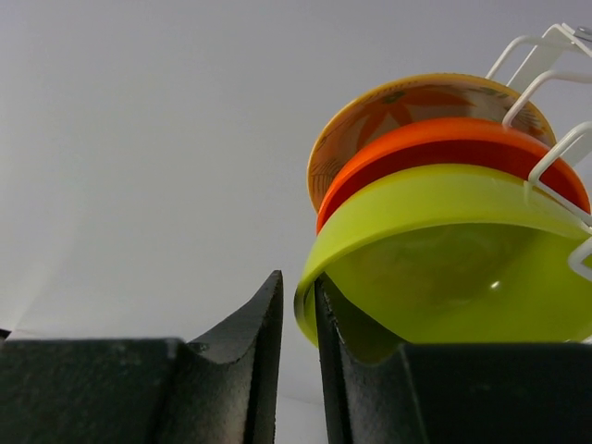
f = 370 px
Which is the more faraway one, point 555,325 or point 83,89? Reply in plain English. Point 83,89, it's more distant.
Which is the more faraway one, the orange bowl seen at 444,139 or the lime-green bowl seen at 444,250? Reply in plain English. The lime-green bowl, it's more distant.
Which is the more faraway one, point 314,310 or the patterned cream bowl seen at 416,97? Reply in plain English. The patterned cream bowl seen at 416,97, it's more distant.
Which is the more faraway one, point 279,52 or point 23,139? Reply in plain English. Point 23,139, it's more distant.
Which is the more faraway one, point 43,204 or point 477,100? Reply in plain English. Point 43,204, it's more distant.
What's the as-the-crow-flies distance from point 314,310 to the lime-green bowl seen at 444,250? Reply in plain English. They're about 7.5 centimetres apart.
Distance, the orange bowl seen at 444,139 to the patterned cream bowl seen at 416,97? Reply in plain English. Just about 4.5 centimetres.
